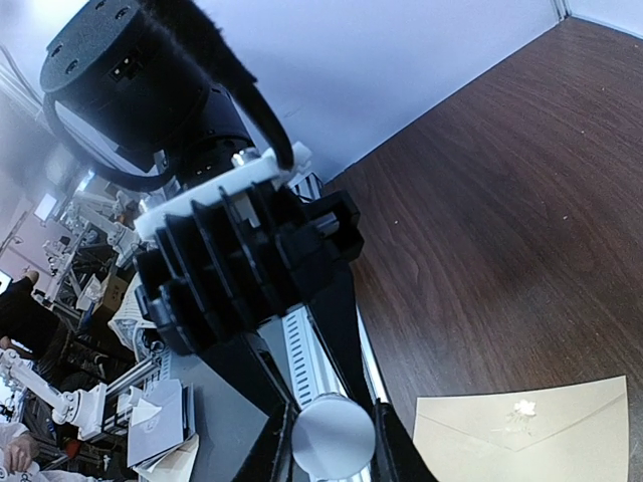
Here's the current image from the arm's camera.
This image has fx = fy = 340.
> Which would the camera see as farther away: the spot at pixel (419, 94) or the spot at pixel (67, 33)?
Ranking the spot at pixel (419, 94) and the spot at pixel (67, 33) by depth, the farther comes out as the spot at pixel (419, 94).
> Seen from the camera, which is farther off, the spot at pixel (157, 404) or the spot at pixel (380, 391)?
Of the spot at pixel (157, 404) and the spot at pixel (380, 391), the one farther from the camera is the spot at pixel (157, 404).
> Camera distance of the spot at pixel (309, 391), in centimetres? A rough figure will do.
Relative to the camera, the spot at pixel (309, 391) sits at a depth of 42 cm.
